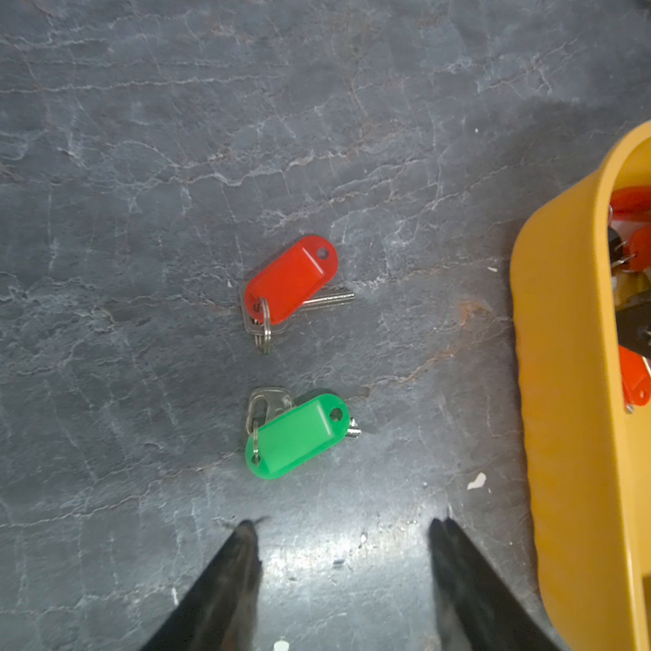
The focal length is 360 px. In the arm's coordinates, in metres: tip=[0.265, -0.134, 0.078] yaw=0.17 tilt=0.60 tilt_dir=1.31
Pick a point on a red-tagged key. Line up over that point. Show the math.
Red-tagged key: at (293, 279)
Where the gripper would land: (303, 462)
Error right in the image: about -0.005 m
Error up in the image: about 0.077 m
Image right, in the arm's axes = (cos(yaw), sin(yaw)) = (cos(0.17), sin(0.17)) = (0.986, 0.169)
Image up, in the arm's axes = (-sin(yaw), cos(yaw)) = (-0.169, 0.986)
Move = error right * image right + error up * image up = -0.005 * (0.986, 0.169) + 0.077 * (-0.169, 0.986) = (-0.018, 0.075) m
Target = tip + move = (0.265, -0.134) + (-0.018, 0.075) = (0.247, -0.059) m
Distance to move = sqrt((-0.018)^2 + 0.075^2) = 0.077 m
Already lined up (within 0.02 m)? 0.077 >= 0.02, so no
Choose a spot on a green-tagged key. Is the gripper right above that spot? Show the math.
Green-tagged key: at (297, 434)
Where the gripper would land: (303, 462)
Error right in the image: about -0.003 m
Error up in the image: about 0.012 m
Image right, in the arm's axes = (cos(yaw), sin(yaw)) = (cos(0.17), sin(0.17)) = (0.986, 0.169)
Image up, in the arm's axes = (-sin(yaw), cos(yaw)) = (-0.169, 0.986)
Move = error right * image right + error up * image up = -0.003 * (0.986, 0.169) + 0.012 * (-0.169, 0.986) = (-0.005, 0.011) m
Target = tip + move = (0.265, -0.134) + (-0.005, 0.011) = (0.260, -0.123) m
Distance to move = sqrt((-0.005)^2 + 0.011^2) = 0.012 m
Lined up (within 0.02 m)? 0.012 < 0.02, so yes
